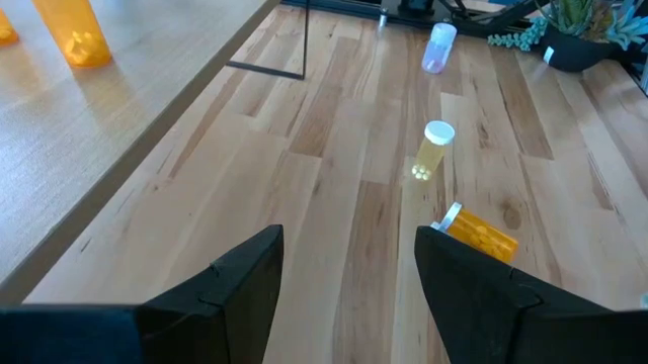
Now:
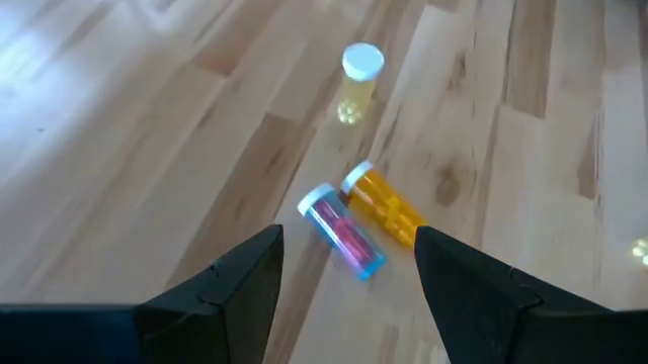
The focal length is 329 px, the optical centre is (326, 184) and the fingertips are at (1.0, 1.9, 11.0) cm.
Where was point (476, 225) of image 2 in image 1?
[543, 240]
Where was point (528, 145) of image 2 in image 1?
[551, 178]
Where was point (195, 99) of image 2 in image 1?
[303, 176]
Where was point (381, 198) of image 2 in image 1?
[472, 227]
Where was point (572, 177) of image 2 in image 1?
[591, 196]
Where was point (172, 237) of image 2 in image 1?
[325, 278]
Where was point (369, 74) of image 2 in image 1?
[448, 139]
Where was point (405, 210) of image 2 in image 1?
[494, 234]
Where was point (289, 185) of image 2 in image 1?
[398, 229]
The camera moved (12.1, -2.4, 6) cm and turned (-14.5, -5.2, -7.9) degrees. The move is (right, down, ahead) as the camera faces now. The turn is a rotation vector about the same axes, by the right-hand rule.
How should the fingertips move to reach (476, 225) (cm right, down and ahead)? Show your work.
In image 1: (543, 240)
Lens distortion: small
Corrected for the turn = (543, 240) rotated by (14.5, 5.2, 7.9) degrees = (578, 190)
Parallax in x = 578 - 476 = 102 px
Pixels from centre = 578 - 326 = 252 px
Depth = (focal length * move right - pixels from centre * move ahead) / parallax = (329 * 12.1 - 252 * 6) / 102 = (3980.9 - 1512) / 102 = 2468.9 / 102 = 24.2 cm
Right of the camera = (x - centre x) * depth / focal length = (476 - 326) * 24.2 / 329 = 11.0 cm
Down from the camera = (y - centre y) * depth / focal length = (225 - 184) * 24.2 / 329 = 3.0 cm
Offset = (right, down, depth) - fingertips = (11.0, 3.0, 24.2) - (1.0, 1.9, 11.0) = (10.0, 1.1, 13.2) cm
Between the fingers? no
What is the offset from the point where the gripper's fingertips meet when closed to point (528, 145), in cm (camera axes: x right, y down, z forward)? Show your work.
In image 1: (551, 178)
Lens distortion: small
Corrected for the turn = (551, 178) rotated by (14.5, 5.2, 7.9) degrees = (609, 126)
Parallax in x = 609 - 528 = 81 px
Pixels from centre = 609 - 326 = 283 px
Depth = (focal length * move right - pixels from centre * move ahead) / parallax = (329 * 12.1 - 283 * 6) / 81 = (3980.9 - 1698) / 81 = 2282.9 / 81 = 28.2 cm
Right of the camera ~ 17.5 cm
Down from the camera ~ -3.4 cm
Offset = (right, down, depth) - fingertips = (17.5, -3.4, 28.2) - (1.0, 1.9, 11.0) = (16.5, -5.3, 17.2) cm
Between the fingers? no
